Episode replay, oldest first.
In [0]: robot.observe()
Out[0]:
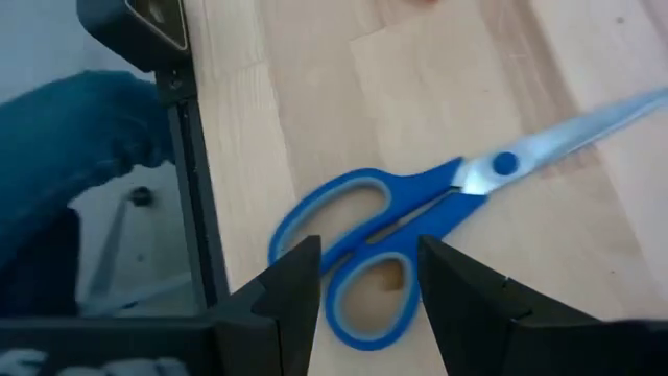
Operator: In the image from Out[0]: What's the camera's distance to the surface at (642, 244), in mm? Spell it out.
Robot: one hundred forty-one millimetres
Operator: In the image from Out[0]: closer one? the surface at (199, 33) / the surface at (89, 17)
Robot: the surface at (89, 17)
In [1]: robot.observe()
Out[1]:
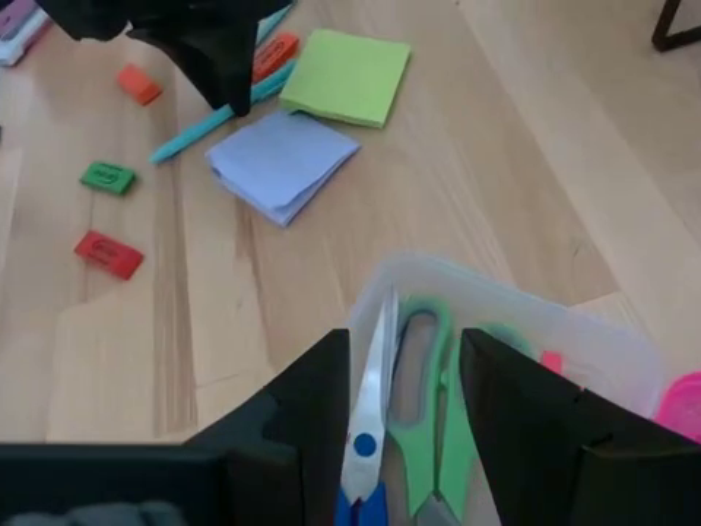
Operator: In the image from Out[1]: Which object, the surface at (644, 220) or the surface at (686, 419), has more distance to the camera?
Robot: the surface at (644, 220)
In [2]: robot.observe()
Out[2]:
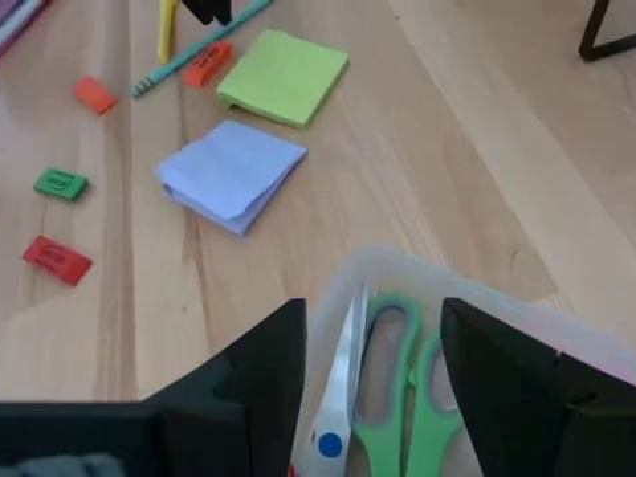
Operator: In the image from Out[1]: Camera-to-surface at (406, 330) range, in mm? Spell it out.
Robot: two hundred forty-one millimetres
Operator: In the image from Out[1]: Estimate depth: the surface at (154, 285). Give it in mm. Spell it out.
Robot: three hundred two millimetres
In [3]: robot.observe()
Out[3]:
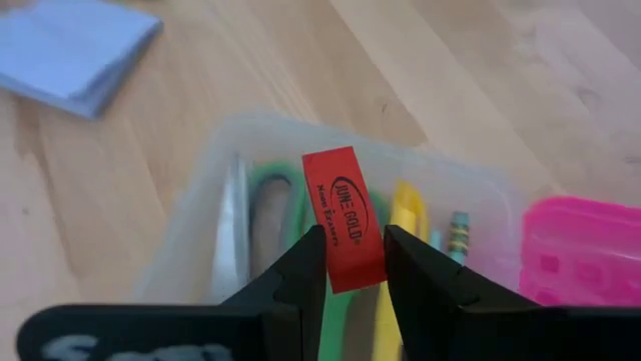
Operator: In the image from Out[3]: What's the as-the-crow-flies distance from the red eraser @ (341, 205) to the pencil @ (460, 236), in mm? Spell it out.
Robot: sixty-five millimetres
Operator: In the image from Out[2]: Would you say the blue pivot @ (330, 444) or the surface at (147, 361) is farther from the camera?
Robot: the surface at (147, 361)
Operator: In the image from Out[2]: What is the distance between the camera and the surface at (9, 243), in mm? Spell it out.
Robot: three hundred sixteen millimetres
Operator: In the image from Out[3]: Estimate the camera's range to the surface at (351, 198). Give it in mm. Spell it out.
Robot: one hundred thirteen millimetres
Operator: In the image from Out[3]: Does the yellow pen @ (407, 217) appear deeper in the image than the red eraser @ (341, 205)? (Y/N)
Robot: Y
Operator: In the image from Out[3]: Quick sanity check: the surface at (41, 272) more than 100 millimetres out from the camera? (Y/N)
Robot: Y
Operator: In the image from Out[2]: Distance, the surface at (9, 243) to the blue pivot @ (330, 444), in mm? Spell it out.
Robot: two hundred seventy-six millimetres
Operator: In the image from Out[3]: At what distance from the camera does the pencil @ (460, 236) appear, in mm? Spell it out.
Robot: one hundred forty-four millimetres
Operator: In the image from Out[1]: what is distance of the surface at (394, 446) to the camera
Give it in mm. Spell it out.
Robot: two hundred twenty-one millimetres
